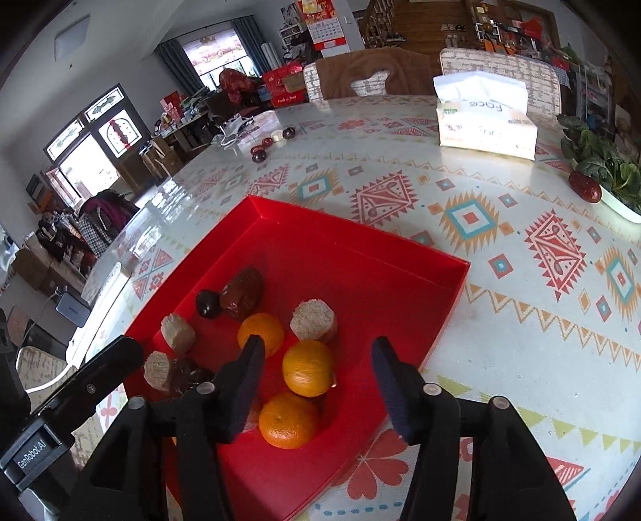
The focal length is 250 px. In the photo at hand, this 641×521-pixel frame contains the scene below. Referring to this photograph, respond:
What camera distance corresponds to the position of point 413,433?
0.06 meters

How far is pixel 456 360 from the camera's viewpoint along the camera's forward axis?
0.13 metres

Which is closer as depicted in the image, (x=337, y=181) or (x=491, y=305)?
(x=491, y=305)

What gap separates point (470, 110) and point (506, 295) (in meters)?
0.23

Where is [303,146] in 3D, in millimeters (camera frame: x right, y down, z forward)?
(-23, -229, 392)

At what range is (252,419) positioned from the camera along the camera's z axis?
13.7 centimetres

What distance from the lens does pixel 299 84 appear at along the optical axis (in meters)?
2.03

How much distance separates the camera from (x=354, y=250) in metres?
0.20

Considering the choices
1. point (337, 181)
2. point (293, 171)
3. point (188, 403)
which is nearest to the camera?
point (188, 403)

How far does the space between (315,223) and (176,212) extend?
360 mm

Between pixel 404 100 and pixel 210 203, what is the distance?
0.47 meters

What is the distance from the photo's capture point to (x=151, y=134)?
138.47 inches

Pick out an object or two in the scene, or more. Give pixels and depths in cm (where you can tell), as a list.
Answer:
- orange (307, 373): 12.9 cm
- tissue box (485, 120): 20.1 cm
- red tray (361, 245): 19.2 cm
- red date (587, 186)

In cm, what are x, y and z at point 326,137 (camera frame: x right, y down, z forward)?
(1.7, -25.0, 39.1)

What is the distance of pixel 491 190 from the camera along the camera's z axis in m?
0.20

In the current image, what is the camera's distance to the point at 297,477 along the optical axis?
0.11 meters

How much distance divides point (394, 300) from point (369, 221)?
91 mm

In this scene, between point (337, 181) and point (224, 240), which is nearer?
point (224, 240)
